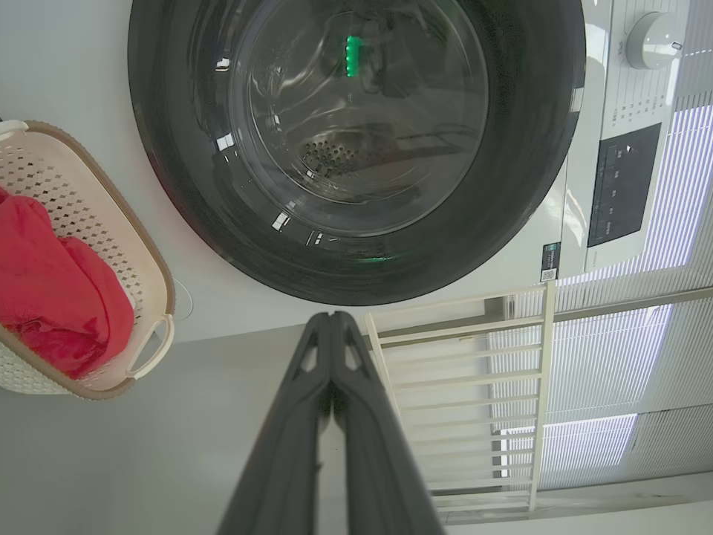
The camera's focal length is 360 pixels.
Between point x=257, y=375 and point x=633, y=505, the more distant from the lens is point x=633, y=505.
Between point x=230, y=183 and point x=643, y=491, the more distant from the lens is point x=643, y=491.
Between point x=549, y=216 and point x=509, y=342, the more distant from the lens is point x=509, y=342.
